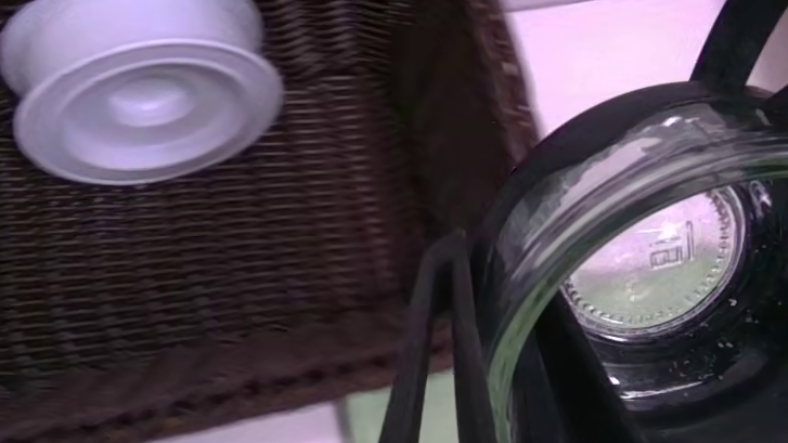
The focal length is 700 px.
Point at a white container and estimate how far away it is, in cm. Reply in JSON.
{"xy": [139, 75], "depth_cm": 26.2}
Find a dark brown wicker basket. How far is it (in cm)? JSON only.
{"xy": [4, 321], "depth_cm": 32.5}
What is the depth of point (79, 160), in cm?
29.4
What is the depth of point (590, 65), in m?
0.393
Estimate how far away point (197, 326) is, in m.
0.334
